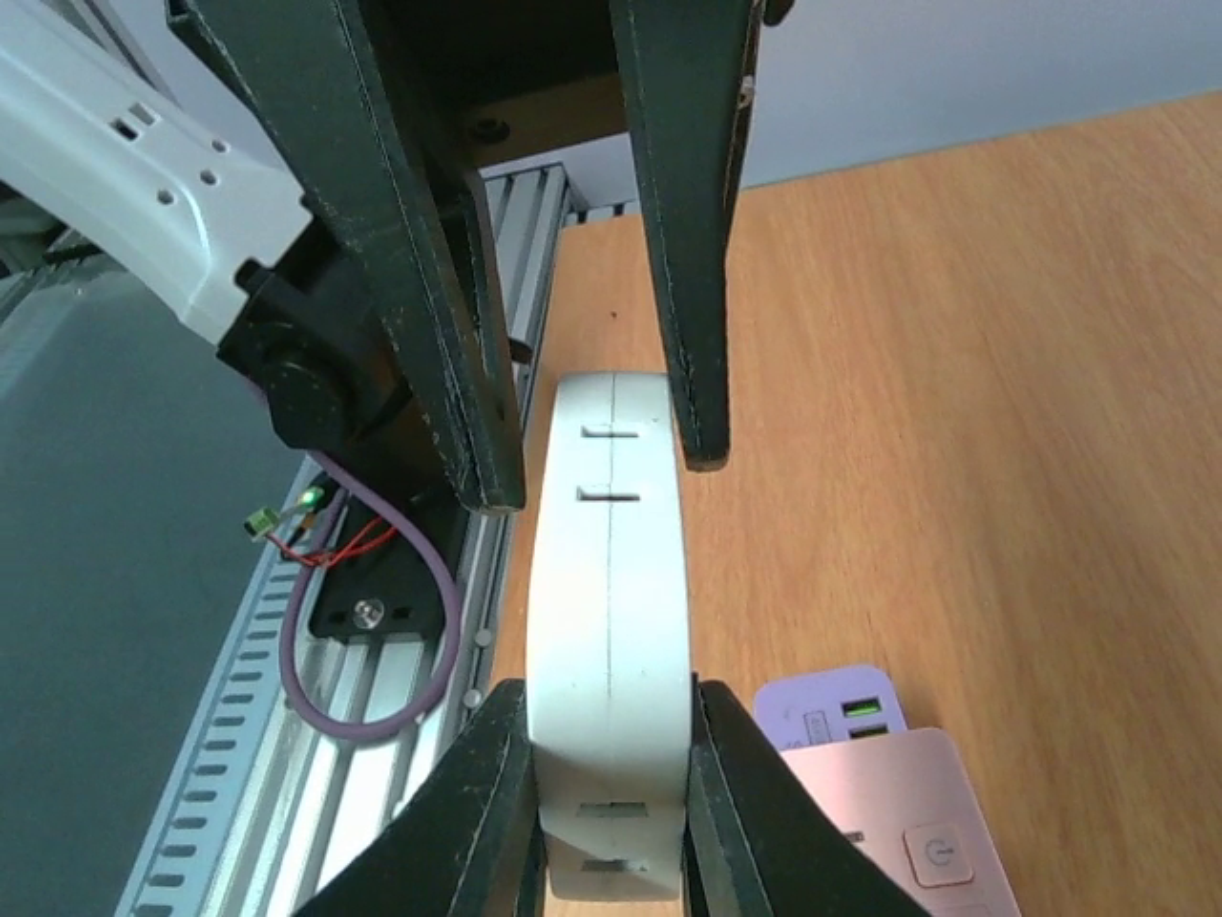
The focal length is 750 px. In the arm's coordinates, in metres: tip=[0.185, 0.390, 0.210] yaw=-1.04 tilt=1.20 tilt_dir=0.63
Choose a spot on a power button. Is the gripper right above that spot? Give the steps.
Power button: pixel (936, 849)
Spot straight below the gripper: (610, 719)
Gap right in the picture ≈ 0.050 m
Gap up in the picture ≈ 0.009 m, ignoring height (the point only appears below the landing spot because of the viewpoint)
Picture right, in the arm's axes = (cos(yaw), sin(yaw)) = (cos(-1.04), sin(-1.04)) = (0.506, -0.862)
Picture up, in the arm's axes = (-sin(yaw), cos(yaw)) = (0.862, 0.506)
Move = gap right × picture right + gap up × picture up = 0.050 × (0.506, -0.862) + 0.009 × (0.862, 0.506) = (0.033, -0.039) m
New position = tip + move = (0.185, 0.390) + (0.033, -0.039) = (0.218, 0.351) m
Length of the move = √(0.033² + (-0.039)²) = 0.051 m
Lined up (within 0.02 m)? 0.051 ≥ 0.02, so no
